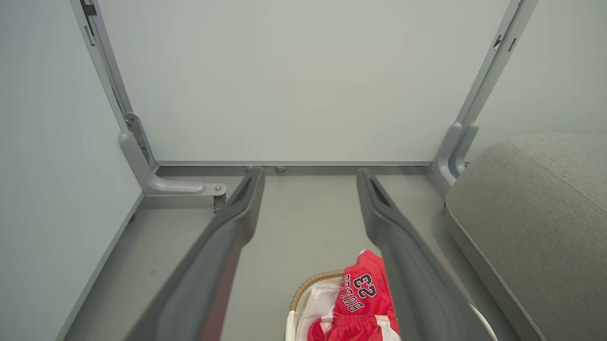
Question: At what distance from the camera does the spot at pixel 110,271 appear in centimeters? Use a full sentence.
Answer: The spot at pixel 110,271 appears at a camera distance of 53.9 centimeters.

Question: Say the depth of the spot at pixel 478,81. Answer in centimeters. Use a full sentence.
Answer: Seen from the camera, the spot at pixel 478,81 lies at a depth of 68.3 centimeters.

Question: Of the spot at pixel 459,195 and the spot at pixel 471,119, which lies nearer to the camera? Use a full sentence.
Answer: Between the spot at pixel 459,195 and the spot at pixel 471,119, the one more in the foreground is the spot at pixel 459,195.

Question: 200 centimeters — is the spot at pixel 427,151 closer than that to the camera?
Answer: yes

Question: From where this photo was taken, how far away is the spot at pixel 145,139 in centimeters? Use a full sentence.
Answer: Along the camera's viewing axis, the spot at pixel 145,139 is 68.4 centimeters out.

